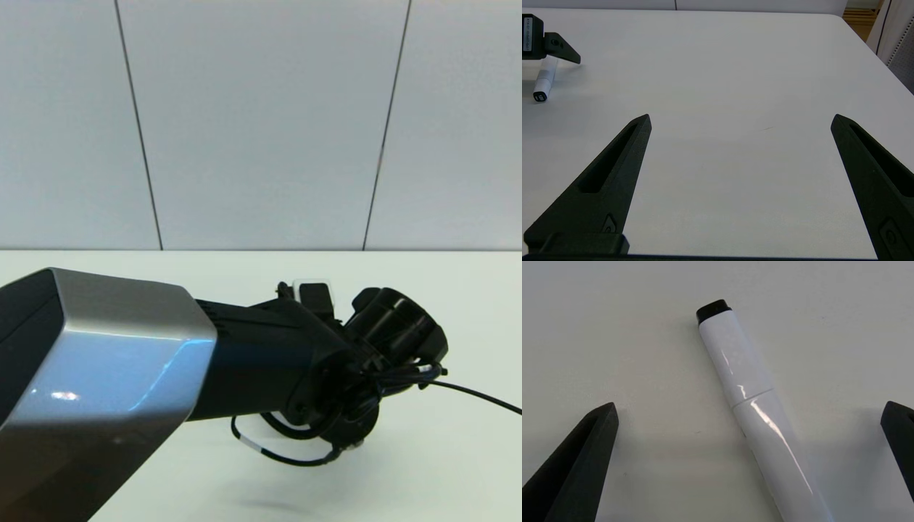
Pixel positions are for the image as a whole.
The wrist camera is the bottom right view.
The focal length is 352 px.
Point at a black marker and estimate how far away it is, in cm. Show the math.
Pixel: (776, 445)
Edge pixels: (760, 469), (803, 449)
Span in pixels = sqrt((803 - 760)^2 + (469 - 449)^2) = 47 px
True span ≈ 1.6 cm
Depth = focal length * true span / span in pixels = 352 * 1.6 / 47 = 12.0 cm
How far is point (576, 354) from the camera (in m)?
0.132
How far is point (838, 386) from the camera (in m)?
0.132
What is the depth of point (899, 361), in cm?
13.3
